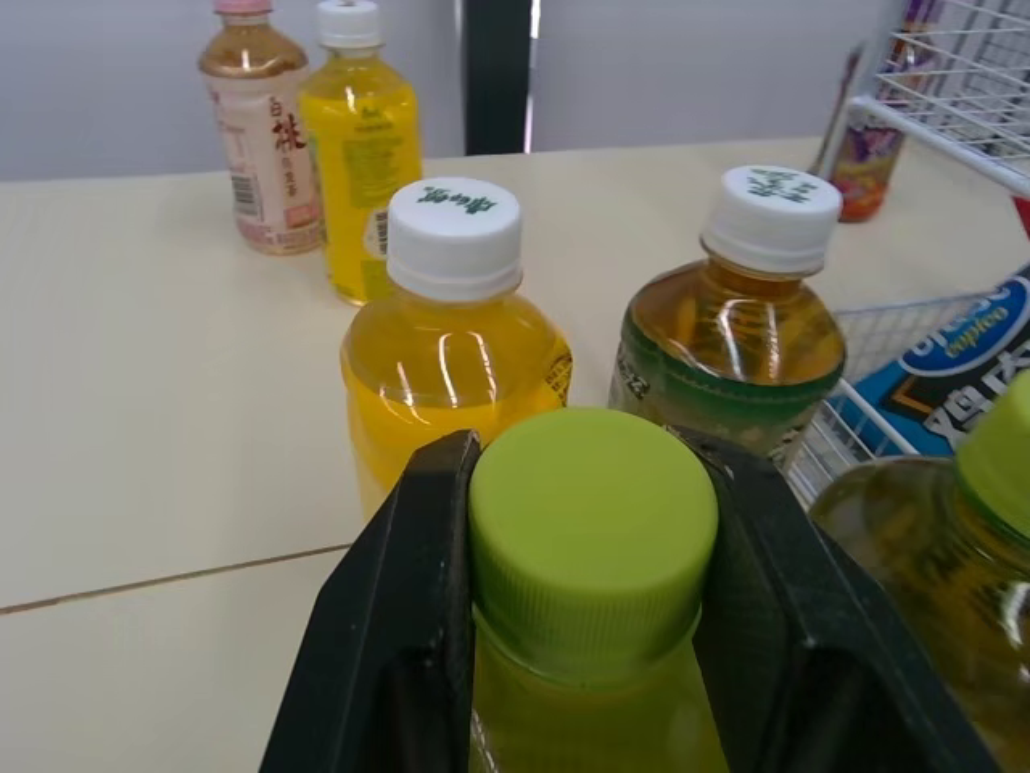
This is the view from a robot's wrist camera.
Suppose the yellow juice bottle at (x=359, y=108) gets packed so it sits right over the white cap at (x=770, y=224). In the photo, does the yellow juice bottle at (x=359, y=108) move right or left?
right

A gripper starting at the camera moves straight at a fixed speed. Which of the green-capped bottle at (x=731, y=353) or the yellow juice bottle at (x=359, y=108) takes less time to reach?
the green-capped bottle

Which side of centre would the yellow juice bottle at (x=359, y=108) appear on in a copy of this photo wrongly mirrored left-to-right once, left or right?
right

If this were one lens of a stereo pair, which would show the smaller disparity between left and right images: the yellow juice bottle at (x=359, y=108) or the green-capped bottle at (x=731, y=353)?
the yellow juice bottle

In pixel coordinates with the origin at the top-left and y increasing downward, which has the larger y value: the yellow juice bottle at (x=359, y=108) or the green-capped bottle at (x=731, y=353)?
the green-capped bottle

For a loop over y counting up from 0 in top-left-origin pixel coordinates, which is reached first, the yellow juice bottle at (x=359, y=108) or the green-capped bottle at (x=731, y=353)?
the yellow juice bottle

